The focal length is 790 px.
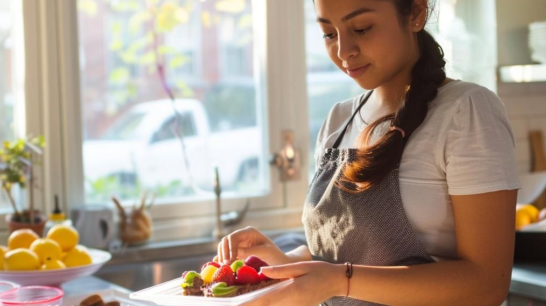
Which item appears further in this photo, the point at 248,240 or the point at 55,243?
the point at 55,243

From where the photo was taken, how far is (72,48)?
2.63 metres

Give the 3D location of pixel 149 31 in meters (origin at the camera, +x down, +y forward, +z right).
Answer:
(-0.44, 2.83, -0.45)

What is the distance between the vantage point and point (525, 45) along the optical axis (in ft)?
10.6

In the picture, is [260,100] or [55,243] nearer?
[55,243]

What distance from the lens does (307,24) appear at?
311 cm

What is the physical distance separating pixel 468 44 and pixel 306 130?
2.50 feet

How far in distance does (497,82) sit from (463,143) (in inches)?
74.7

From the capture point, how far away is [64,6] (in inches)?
102

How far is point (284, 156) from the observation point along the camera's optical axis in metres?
3.04

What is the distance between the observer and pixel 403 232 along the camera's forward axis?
1482 mm

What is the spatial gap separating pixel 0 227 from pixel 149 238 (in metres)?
0.51

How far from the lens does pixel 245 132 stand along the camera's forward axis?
303 cm

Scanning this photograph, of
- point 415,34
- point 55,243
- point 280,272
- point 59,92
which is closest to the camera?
point 280,272

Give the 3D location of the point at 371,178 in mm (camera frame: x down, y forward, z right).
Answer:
(47, 1486, 184)

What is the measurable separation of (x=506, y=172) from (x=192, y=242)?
1.55 m

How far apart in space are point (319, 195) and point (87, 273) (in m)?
0.76

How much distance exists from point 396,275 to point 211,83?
1.71m

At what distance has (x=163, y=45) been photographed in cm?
285

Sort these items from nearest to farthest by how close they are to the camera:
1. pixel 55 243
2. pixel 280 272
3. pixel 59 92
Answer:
1. pixel 280 272
2. pixel 55 243
3. pixel 59 92

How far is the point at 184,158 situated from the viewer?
2.90m

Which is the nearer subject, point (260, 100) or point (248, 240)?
point (248, 240)

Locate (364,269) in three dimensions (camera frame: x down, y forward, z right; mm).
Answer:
(200, 1366, 157)
